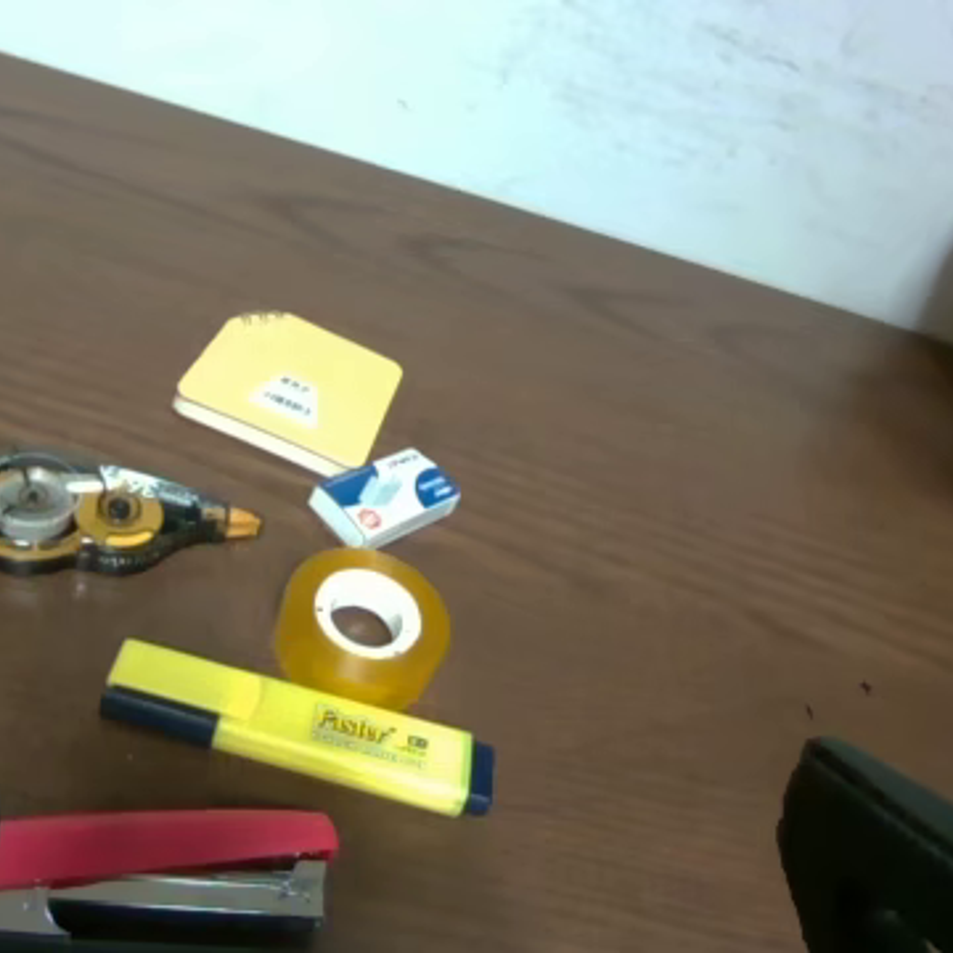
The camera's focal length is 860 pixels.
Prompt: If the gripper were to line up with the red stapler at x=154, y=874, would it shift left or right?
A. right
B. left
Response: B

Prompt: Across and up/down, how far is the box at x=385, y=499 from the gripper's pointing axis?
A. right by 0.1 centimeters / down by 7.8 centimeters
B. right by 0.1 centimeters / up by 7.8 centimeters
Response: A

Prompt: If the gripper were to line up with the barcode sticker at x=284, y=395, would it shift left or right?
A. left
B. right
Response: A

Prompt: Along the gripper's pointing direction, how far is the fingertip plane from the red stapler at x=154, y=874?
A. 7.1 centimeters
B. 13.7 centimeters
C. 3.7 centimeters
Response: A

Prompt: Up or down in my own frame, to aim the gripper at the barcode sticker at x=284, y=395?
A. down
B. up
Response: A

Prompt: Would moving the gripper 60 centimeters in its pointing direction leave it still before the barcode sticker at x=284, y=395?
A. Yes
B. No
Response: B

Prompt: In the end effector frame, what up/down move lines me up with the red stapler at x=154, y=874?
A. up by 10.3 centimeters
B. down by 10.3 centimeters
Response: B

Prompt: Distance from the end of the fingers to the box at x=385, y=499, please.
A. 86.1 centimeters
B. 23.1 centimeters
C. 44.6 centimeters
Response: B

